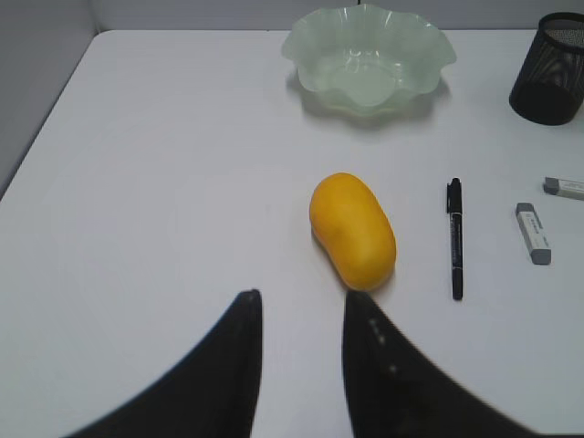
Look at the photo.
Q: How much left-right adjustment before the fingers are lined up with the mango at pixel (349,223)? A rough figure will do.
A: Right by 0.04 metres
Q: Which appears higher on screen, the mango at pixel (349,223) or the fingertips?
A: The mango at pixel (349,223)
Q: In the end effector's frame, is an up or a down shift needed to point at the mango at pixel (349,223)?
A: Down
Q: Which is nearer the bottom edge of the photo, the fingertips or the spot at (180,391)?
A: The spot at (180,391)
